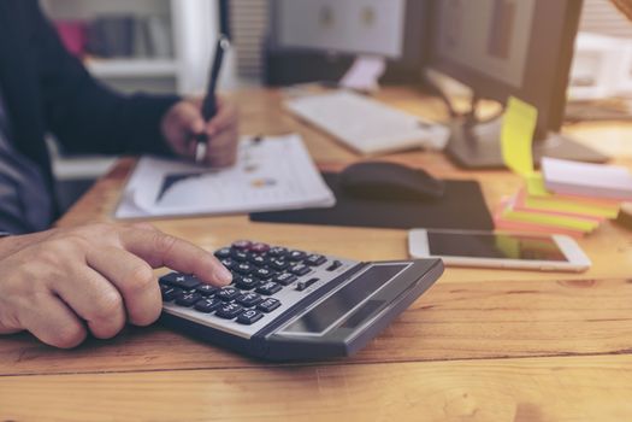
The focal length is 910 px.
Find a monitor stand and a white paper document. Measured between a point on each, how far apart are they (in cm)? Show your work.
Monitor stand: at (489, 146), depth ~ 123.6 cm
White paper document: at (230, 186), depth ~ 109.7 cm
Difference in the image plane ~ 34.3 cm
Depth difference = 123.6 - 109.7 = 13.9 cm
Total distance = sqrt(difference in the image plane**2 + depth difference**2) = sqrt(34.3**2 + 13.9**2) = 37.0 cm
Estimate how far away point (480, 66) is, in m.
1.23
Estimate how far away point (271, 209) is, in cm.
102.5
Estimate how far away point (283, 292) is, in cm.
79.7
